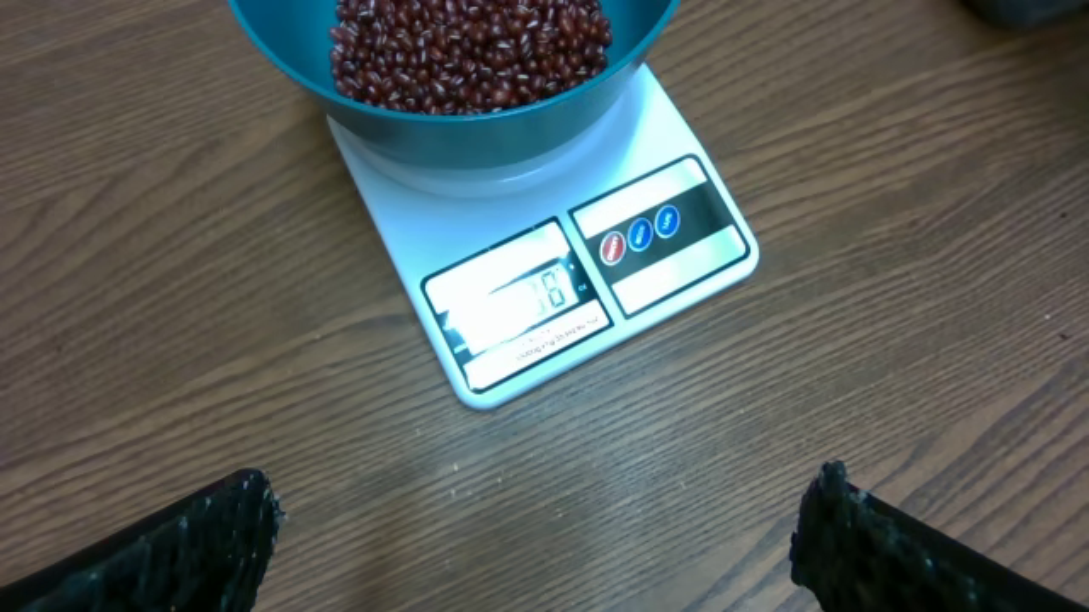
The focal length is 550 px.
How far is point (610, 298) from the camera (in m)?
0.244
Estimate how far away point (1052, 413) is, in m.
0.248
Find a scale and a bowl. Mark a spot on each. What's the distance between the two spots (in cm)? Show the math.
Scale: pixel (562, 247), depth ≈ 24.7 cm
Bowl: pixel (478, 141), depth ≈ 18.8 cm
Difference across the image ≈ 4.2 cm
Depth difference = 24.7 − 18.8 = 5.9 cm
Distance = √(difference across the image² + depth difference²) = √(4.2² + 5.9²) = 7.2 cm
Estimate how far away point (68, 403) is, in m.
0.246
